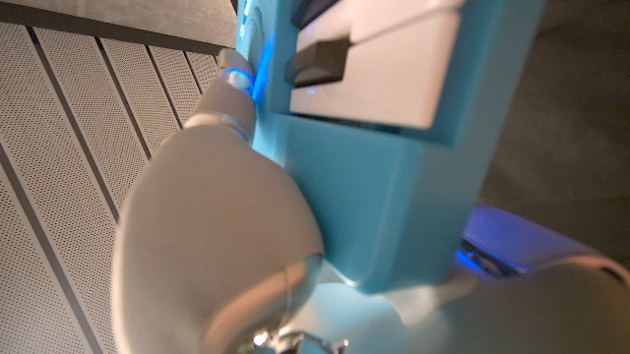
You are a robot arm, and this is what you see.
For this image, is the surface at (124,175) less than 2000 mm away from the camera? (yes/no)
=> Yes.
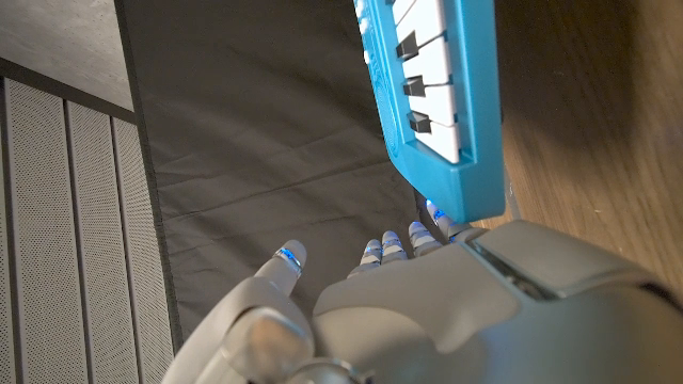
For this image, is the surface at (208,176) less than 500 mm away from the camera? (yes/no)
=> No.
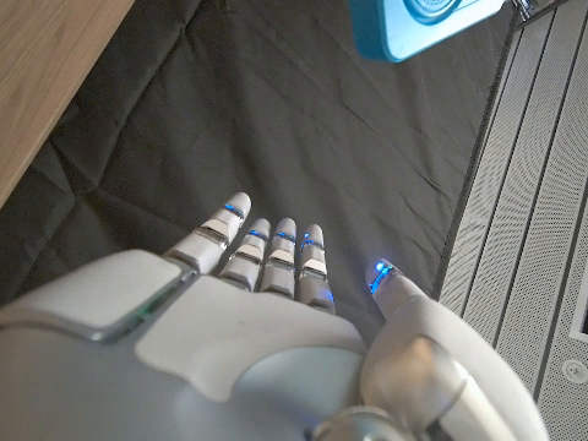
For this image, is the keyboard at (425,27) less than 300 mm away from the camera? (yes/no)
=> Yes.
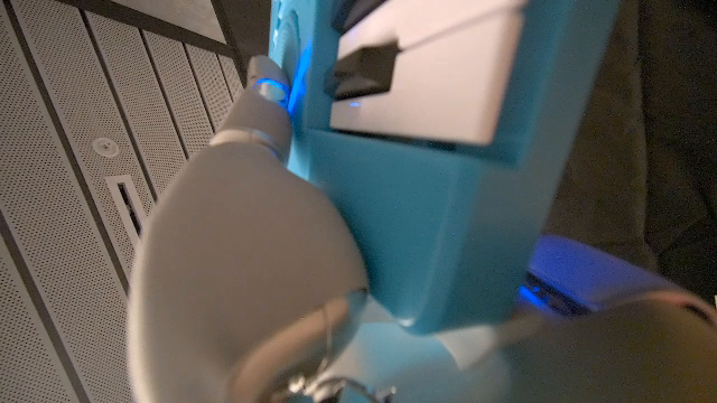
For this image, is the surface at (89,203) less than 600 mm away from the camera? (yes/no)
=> No.
